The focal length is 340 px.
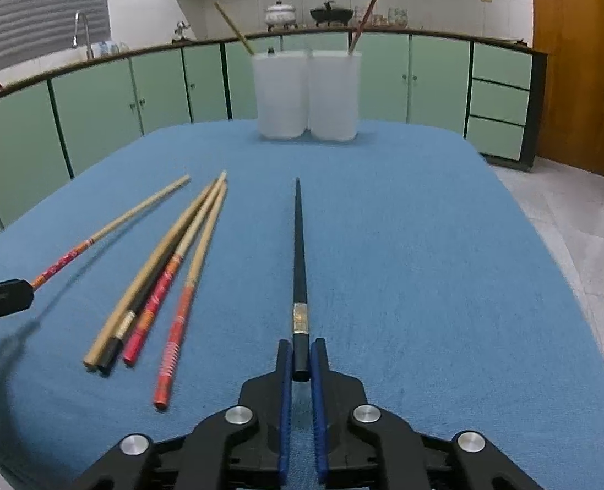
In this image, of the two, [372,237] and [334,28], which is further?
[334,28]

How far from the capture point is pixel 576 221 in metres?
1.248

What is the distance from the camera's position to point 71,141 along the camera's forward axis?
1271mm

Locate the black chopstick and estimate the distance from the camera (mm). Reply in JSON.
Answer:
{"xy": [299, 262], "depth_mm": 185}

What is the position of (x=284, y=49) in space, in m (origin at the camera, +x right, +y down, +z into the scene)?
(-0.115, -1.312, 1.985)

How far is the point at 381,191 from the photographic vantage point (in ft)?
0.990

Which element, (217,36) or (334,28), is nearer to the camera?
(334,28)

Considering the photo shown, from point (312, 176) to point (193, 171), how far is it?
5.60 inches

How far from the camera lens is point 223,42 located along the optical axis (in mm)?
2088

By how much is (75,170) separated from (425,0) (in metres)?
2.488

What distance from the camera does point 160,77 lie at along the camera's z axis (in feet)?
5.516

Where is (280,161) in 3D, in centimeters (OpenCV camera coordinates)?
(-2.4, -9.5, 37.9)

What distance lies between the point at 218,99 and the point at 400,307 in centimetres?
243.2

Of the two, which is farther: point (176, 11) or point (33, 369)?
point (176, 11)

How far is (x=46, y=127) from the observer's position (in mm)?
1123

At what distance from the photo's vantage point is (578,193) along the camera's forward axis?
60.58 inches

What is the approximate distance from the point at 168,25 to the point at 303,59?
2602 millimetres

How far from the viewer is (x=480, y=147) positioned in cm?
183.4
